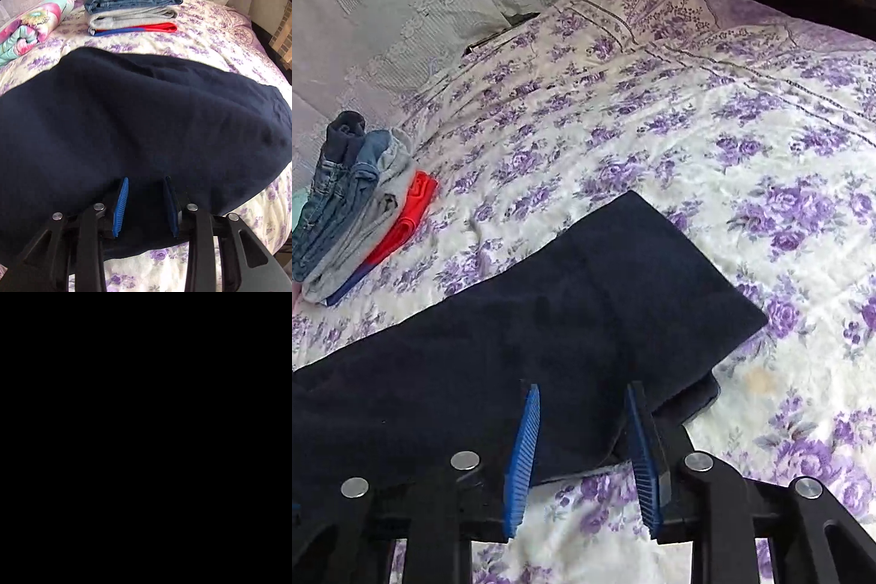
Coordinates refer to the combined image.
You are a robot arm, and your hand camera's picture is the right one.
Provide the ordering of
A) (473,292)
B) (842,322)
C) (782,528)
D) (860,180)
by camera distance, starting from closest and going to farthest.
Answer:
(782,528) → (842,322) → (860,180) → (473,292)

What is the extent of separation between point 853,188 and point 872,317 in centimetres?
10.3

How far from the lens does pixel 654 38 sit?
552 mm

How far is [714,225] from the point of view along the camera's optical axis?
0.230 m

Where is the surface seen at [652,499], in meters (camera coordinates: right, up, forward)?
(0.015, -0.045, 0.070)

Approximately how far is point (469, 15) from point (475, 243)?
22.45 inches

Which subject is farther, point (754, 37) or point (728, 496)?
point (754, 37)

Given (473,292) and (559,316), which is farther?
(473,292)

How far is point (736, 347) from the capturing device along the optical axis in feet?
0.531

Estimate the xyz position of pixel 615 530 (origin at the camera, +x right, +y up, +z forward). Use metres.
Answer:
(0.015, -0.108, 0.143)

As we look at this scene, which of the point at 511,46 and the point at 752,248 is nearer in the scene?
the point at 752,248

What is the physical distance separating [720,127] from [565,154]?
0.560 feet

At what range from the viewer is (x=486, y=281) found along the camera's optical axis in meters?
0.280

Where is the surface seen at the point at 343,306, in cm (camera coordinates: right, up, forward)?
(-34.2, -2.0, 44.6)

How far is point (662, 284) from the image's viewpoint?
203 millimetres

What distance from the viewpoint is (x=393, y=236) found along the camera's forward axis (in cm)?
45.0

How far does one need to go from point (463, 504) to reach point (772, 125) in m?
0.337

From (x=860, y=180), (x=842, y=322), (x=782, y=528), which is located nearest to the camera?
(x=782, y=528)

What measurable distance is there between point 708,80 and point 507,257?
12.55 inches

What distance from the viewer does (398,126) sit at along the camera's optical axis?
668 mm

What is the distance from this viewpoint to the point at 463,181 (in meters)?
0.476

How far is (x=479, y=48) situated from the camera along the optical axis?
2.088ft

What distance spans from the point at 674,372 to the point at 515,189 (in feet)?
0.967
